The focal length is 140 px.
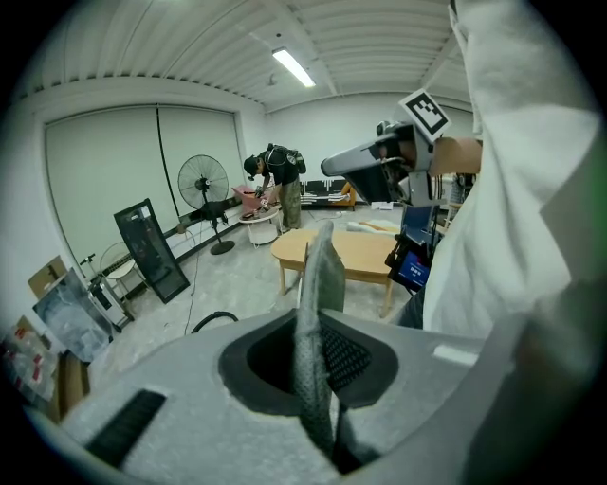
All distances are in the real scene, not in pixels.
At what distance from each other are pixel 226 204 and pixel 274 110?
2882 mm

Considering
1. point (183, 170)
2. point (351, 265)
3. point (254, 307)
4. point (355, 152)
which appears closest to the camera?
point (355, 152)

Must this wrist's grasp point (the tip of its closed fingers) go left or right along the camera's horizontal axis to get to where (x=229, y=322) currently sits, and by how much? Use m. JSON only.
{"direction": "left", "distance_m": 0.623}

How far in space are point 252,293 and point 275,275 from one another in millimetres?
321

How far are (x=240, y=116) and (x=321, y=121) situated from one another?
6.448ft

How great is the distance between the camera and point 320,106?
2738 mm

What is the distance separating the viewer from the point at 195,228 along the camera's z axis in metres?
2.258

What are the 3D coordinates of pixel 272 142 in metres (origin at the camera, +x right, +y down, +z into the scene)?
(-0.851, -2.715, 3.585)

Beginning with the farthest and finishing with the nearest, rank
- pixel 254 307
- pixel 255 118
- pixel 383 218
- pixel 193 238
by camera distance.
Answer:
pixel 255 118 > pixel 383 218 > pixel 193 238 > pixel 254 307

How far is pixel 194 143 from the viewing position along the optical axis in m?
2.044

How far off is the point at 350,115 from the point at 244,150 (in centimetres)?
264.8

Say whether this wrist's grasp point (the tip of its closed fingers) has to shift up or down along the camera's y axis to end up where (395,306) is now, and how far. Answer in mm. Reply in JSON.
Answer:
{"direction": "down", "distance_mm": 518}

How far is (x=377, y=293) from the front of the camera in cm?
114.6

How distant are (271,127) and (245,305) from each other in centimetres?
436.5

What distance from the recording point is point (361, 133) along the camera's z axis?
8.958ft

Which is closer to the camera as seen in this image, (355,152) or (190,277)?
(355,152)

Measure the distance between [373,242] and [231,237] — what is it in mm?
2504

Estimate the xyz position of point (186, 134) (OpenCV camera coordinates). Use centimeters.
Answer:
(-213.9, -189.4, 184.0)

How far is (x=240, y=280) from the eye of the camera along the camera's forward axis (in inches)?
59.07

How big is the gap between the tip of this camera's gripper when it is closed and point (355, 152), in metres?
0.182

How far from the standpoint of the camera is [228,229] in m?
2.870

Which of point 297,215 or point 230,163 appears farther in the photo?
point 230,163

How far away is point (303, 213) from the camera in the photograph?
326.5cm

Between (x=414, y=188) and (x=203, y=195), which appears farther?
(x=203, y=195)

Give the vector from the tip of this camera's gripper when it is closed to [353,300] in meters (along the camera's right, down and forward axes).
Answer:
(0.427, 0.491, 1.015)

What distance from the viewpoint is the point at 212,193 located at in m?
1.974

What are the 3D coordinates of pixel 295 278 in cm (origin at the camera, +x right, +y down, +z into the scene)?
(-7.6, 43.2, 147.6)
